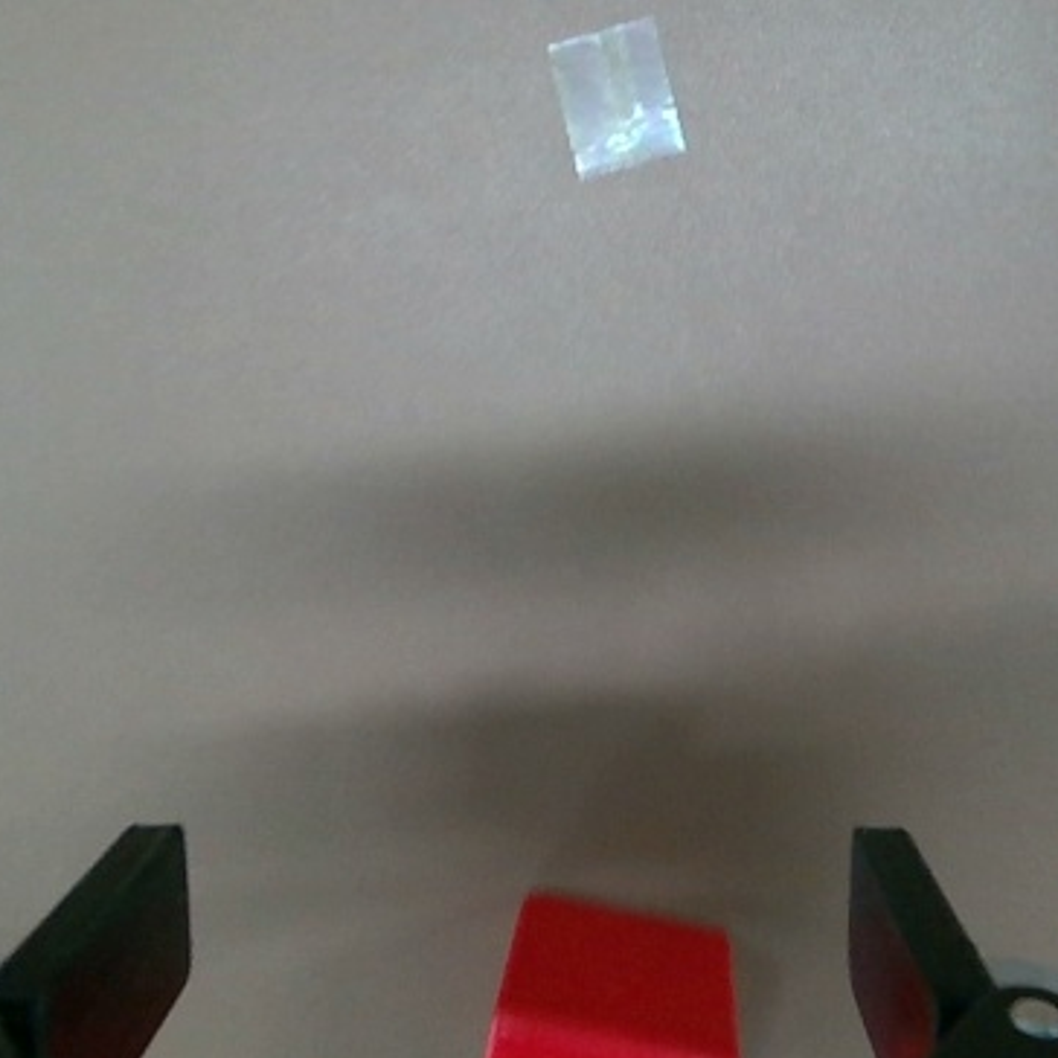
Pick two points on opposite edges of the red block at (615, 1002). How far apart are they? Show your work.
Real size: about 5.2 cm
Opposite edges: (495, 1002), (736, 1002)
Size in pixels = 736 - 495 = 241 px
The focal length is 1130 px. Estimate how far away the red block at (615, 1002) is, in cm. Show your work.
Depth = focal length * real size / size in pixels = 1130 * 5.2 / 241 = 24.4 cm
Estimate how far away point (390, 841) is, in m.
0.263
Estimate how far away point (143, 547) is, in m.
0.258
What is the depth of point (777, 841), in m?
0.259
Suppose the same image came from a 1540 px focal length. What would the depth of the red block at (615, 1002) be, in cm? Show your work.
Depth = focal length * real size / size in pixels = 1540 * 5.2 / 241 = 33.2 cm
